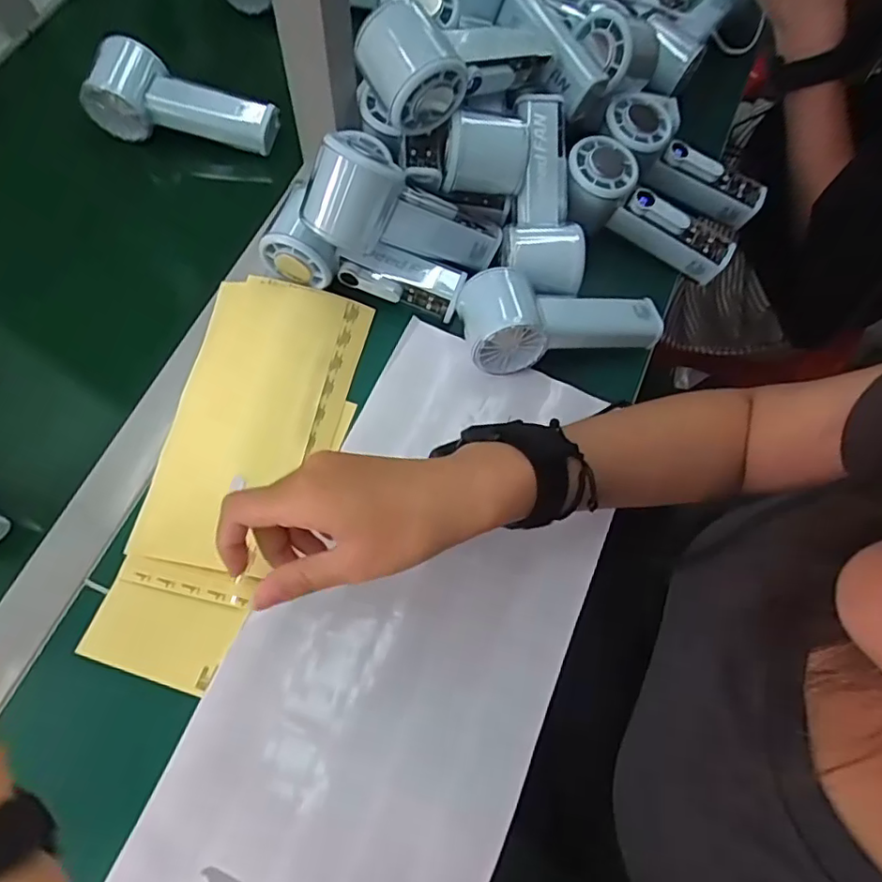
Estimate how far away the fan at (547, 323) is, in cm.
44.7
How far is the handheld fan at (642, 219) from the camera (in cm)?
48.7
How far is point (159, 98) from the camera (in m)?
0.478
